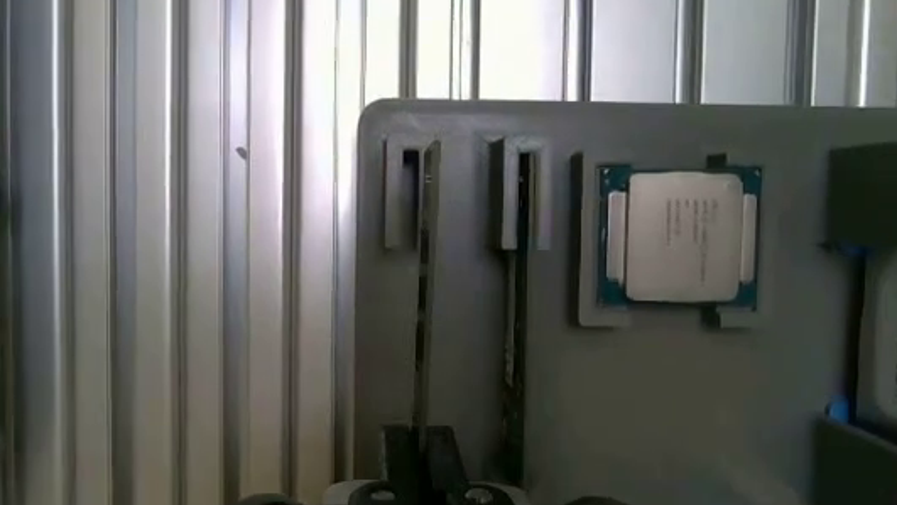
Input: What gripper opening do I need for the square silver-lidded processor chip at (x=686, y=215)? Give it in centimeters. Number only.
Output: 3.8
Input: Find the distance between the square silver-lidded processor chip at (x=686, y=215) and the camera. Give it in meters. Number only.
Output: 0.213
